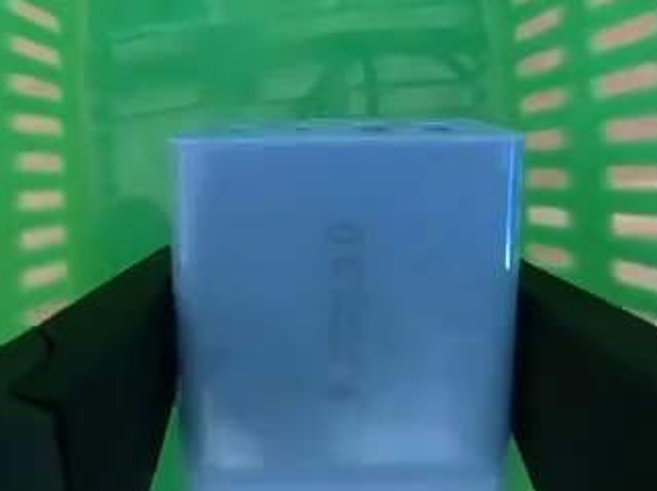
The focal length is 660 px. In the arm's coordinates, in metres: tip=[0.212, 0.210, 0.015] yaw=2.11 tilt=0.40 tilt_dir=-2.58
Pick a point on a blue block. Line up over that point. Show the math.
Blue block: pixel (347, 237)
Going straight down, the gripper lands at: (330, 276)
Offset right in the picture ≈ 0.000 m
Offset up in the picture ≈ 0.008 m
Picture right, in the arm's axes = (cos(yaw), sin(yaw)) = (cos(2.11), sin(2.11)) = (-0.513, 0.858)
Picture up, in the arm's axes = (-sin(yaw), cos(yaw)) = (-0.858, -0.513)
Move = offset right × picture right + offset up × picture up = 0.000 × (-0.513, 0.858) + 0.008 × (-0.858, -0.513) = (-0.007, -0.004) m
New position = tip + move = (0.212, 0.210) + (-0.007, -0.004) = (0.205, 0.206) m
Length of the move = √((-0.007)² + (-0.004)²) = 0.008 m
Already lined up (within 0.02 m)? 0.008 < 0.02, so yes
